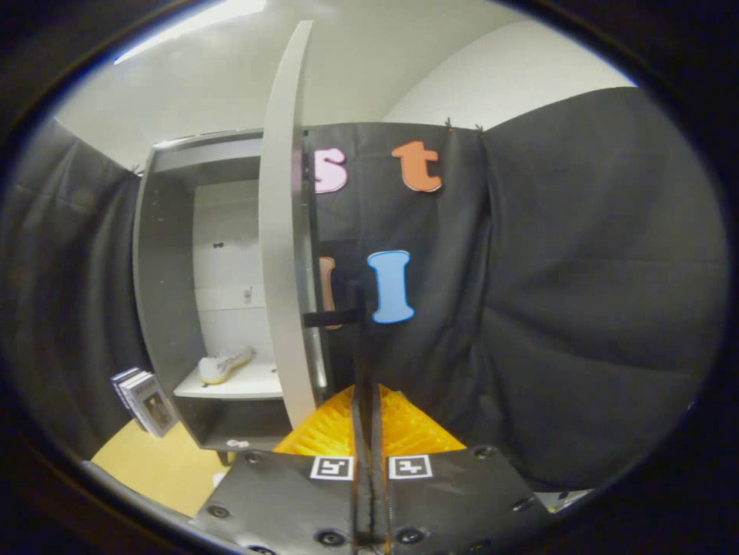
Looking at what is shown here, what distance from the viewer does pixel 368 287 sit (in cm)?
103.2

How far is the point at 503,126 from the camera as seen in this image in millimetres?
815

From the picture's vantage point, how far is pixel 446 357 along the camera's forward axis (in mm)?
1055

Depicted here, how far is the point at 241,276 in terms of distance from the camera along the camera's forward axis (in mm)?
655

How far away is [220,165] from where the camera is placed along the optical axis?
52.1cm

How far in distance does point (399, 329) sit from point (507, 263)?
56.0 centimetres

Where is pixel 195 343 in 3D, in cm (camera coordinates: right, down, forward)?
(-48.1, 20.3, 55.7)

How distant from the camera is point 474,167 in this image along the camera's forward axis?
3.252 feet

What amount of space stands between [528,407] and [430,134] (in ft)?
4.73

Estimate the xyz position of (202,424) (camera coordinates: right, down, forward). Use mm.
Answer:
(-437, 432, 439)

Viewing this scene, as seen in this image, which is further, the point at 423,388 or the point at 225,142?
the point at 423,388

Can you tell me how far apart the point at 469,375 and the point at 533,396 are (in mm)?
387

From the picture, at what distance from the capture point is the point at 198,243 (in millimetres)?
620

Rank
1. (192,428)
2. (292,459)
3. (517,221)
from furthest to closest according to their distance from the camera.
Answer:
(517,221), (192,428), (292,459)

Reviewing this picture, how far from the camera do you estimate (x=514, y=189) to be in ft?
2.77

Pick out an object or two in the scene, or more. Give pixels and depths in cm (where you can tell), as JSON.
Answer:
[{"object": "shelf", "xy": [239, 385], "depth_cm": 44.4}, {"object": "floor", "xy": [162, 462]}, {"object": "open shoe cabinet door", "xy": [285, 232]}]

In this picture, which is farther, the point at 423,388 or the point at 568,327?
the point at 423,388

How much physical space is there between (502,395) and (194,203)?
1.44 metres
